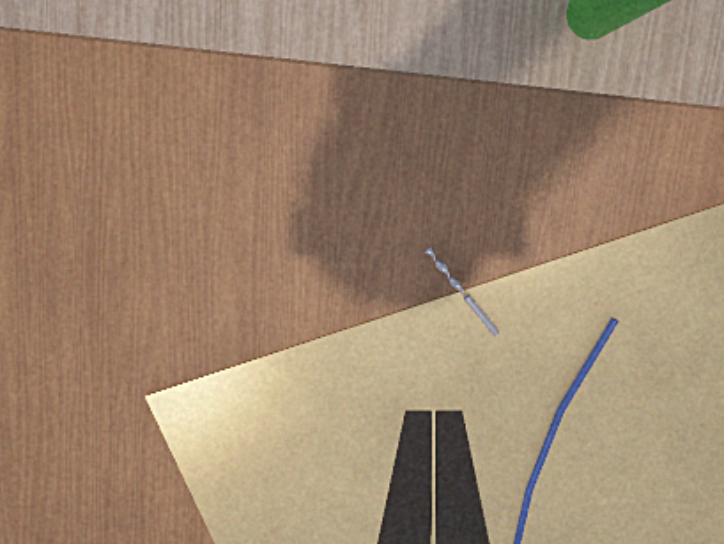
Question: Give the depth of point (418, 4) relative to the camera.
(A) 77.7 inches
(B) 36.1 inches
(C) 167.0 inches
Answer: B

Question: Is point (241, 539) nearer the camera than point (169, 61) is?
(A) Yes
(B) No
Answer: B

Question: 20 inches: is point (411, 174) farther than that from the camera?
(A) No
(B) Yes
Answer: A

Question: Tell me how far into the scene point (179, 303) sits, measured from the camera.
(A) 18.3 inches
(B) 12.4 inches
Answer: B

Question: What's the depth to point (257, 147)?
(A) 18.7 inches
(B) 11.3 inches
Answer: B

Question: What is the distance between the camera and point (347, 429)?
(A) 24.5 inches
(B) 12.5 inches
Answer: B

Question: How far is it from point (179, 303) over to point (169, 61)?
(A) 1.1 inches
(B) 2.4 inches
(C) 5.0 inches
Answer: C

